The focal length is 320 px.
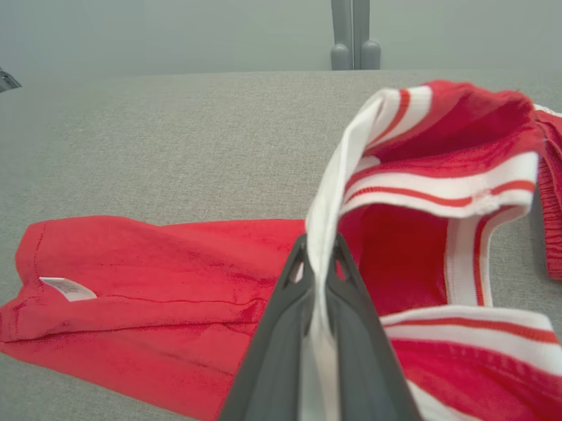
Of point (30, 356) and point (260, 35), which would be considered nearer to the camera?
point (30, 356)

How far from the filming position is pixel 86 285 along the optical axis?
25.9cm

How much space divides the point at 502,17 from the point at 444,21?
9.6 cm

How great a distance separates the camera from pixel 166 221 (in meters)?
0.290

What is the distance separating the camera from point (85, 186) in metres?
0.339

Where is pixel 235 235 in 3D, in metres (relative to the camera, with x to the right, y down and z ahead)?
(-0.037, 0.021, 0.258)

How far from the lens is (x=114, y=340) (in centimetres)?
23.6

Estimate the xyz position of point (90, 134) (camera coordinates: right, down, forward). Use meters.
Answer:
(-0.228, -0.091, 0.393)

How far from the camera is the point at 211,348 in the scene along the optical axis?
8.46 inches

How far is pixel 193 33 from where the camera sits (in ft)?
2.204

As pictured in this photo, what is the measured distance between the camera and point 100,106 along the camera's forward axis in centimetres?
43.0

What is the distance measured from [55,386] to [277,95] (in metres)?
0.338

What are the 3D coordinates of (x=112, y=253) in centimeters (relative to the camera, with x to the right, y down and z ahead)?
(-13.6, 3.5, 26.4)

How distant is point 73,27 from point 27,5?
9.9 centimetres

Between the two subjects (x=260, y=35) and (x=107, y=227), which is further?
(x=260, y=35)

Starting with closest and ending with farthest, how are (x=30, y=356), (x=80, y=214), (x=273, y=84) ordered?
(x=30, y=356)
(x=80, y=214)
(x=273, y=84)

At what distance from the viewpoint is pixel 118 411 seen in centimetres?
22.0

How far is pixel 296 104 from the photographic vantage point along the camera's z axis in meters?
0.350

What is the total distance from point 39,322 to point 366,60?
2.144 ft

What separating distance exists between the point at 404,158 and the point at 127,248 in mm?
230

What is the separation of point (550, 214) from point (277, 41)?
1.963 feet

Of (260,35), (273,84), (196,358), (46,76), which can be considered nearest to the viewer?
(196,358)

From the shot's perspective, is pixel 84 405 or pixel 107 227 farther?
pixel 107 227
